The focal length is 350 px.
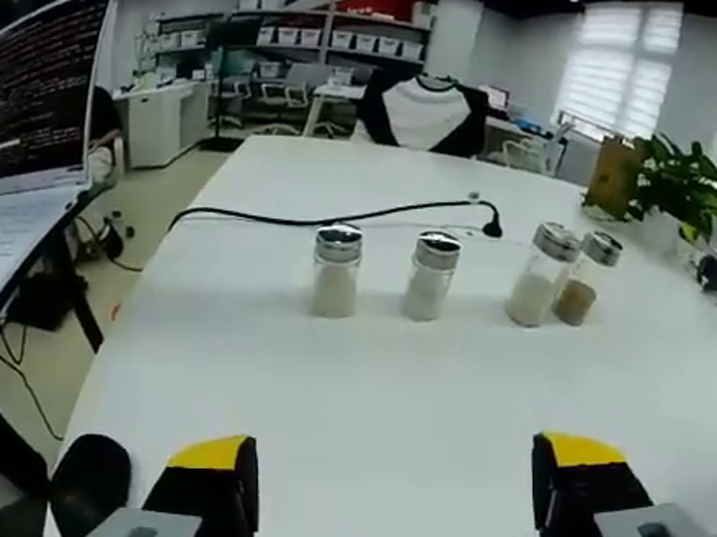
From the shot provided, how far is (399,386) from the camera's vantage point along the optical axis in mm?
289

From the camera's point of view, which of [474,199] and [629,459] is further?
[474,199]

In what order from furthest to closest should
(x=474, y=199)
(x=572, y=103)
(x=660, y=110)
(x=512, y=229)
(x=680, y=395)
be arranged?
(x=572, y=103), (x=660, y=110), (x=512, y=229), (x=474, y=199), (x=680, y=395)

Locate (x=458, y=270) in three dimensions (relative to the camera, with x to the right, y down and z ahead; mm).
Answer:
(139, 2, 467)

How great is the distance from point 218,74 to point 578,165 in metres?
3.581

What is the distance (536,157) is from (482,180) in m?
1.870

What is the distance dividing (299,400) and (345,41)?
503.0cm

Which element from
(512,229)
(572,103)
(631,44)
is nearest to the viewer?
(512,229)

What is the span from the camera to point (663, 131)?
1.845 metres

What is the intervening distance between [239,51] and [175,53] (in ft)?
7.564

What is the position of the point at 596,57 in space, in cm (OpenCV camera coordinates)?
(250.9, -240.9, 256.9)

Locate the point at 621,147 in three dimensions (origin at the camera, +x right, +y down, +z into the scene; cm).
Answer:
(85.6, -42.5, 84.6)

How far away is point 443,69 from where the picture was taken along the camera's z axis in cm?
427.8

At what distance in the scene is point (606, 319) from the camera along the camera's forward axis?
1.357 ft

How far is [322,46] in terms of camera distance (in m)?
4.084

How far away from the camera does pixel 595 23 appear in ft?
8.081

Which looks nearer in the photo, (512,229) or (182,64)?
(512,229)

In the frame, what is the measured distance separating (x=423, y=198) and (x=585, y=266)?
39.0 centimetres

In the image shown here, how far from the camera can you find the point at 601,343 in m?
0.364

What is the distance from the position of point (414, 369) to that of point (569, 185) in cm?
122.4

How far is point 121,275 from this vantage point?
5.004 ft

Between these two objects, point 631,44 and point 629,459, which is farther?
point 631,44

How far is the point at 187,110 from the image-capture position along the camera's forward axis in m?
3.095
